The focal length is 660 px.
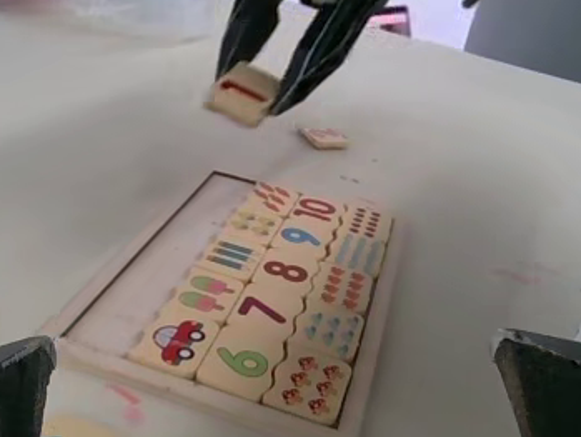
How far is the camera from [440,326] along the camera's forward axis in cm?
31.0

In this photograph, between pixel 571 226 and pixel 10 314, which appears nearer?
pixel 10 314

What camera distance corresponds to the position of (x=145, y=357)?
0.801ft

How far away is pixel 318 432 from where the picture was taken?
9.10 inches

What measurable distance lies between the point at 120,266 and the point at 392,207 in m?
0.184

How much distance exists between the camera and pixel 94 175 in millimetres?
374

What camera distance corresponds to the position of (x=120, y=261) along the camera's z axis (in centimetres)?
30.0

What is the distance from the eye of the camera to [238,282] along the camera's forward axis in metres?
0.301

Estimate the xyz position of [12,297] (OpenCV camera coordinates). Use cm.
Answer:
(-11.7, 3.3, 26.3)

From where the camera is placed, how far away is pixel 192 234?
1.092ft

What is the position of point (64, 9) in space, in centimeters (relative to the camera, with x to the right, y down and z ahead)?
(-22.0, -20.2, 63.4)

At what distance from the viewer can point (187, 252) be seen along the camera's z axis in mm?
317

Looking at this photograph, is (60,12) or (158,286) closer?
(158,286)

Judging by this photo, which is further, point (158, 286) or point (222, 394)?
point (158, 286)

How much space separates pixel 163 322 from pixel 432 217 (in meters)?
0.204

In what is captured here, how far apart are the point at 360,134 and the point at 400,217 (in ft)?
0.420

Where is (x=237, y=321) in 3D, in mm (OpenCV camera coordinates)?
(-23, 44, 276)

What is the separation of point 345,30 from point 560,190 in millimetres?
231

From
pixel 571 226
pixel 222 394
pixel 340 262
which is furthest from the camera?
pixel 571 226

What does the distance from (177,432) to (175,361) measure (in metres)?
0.034

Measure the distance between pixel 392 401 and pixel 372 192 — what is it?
0.631 ft

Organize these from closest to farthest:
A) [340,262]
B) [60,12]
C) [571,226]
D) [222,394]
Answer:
[222,394], [340,262], [571,226], [60,12]

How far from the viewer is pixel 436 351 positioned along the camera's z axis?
29.2 centimetres
